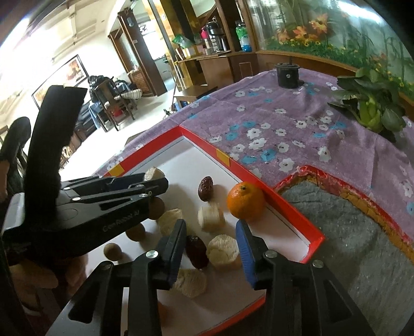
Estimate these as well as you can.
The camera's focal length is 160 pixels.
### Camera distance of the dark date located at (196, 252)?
About 0.119 m

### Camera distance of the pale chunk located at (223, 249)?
About 0.115 m

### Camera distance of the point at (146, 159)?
About 0.253 m

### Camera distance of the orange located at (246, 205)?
About 0.125 m

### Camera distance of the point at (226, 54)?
About 1.045 m

